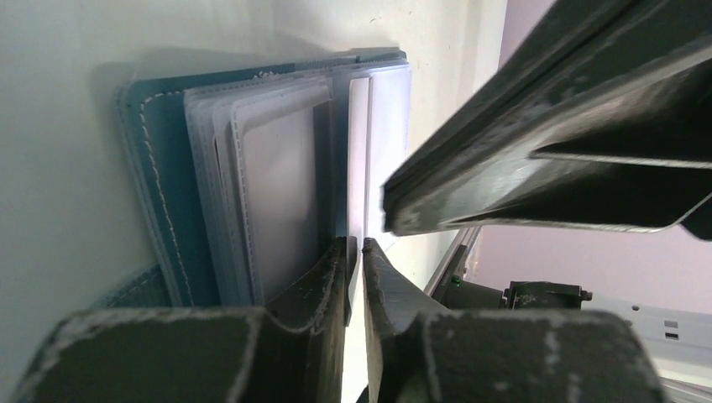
Which is the more distant of the spot at pixel x=677, y=204 and the spot at pixel x=15, y=282?
=> The spot at pixel x=677, y=204 is the farther one.
Which is the more distant of the spot at pixel x=295, y=171 and the spot at pixel x=590, y=145?
=> The spot at pixel x=295, y=171 is the farther one.
Which is the more distant of the spot at pixel x=643, y=332 and the spot at pixel x=173, y=225?
=> The spot at pixel x=643, y=332 is the farther one.
Find the depth of the spot at pixel x=620, y=45.
=> About 0.069 m.
What's the length of the vector from the spot at pixel x=620, y=45 to the spot at pixel x=173, y=225?
=> Estimated: 0.100 m.
